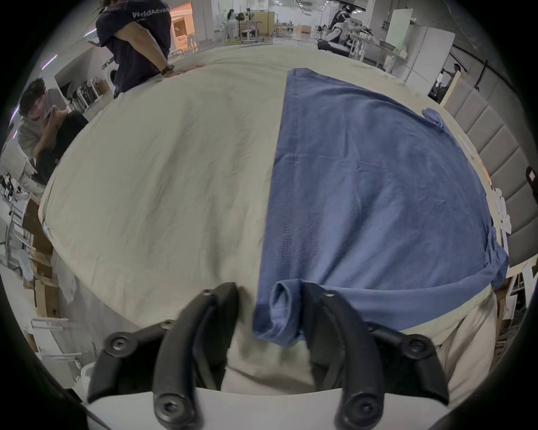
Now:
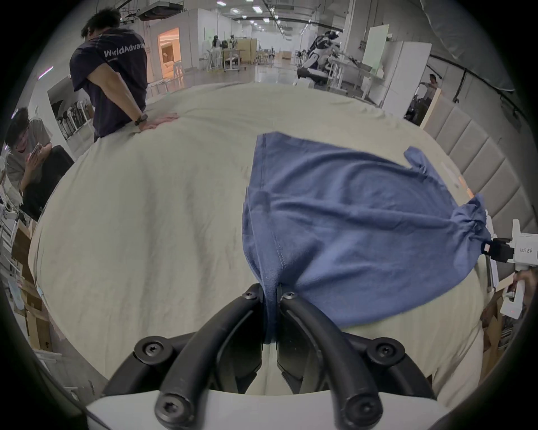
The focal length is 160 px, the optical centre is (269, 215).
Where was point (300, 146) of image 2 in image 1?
[326, 80]
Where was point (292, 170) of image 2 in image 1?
[322, 91]
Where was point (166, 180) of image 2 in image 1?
[202, 94]
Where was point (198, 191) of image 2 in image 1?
[236, 97]
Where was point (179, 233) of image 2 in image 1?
[216, 120]
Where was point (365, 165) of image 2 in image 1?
[386, 104]
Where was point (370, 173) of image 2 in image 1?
[391, 110]
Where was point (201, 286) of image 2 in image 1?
[237, 153]
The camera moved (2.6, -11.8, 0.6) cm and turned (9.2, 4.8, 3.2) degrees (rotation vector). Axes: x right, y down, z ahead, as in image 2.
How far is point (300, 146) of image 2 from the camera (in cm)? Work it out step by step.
Match in image 1: (326, 80)
Lens distortion: too large to triangulate
Estimated depth ~ 30.5 cm
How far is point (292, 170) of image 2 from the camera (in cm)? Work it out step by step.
Match in image 1: (322, 91)
Lens distortion: too large to triangulate
Estimated depth ~ 26.2 cm
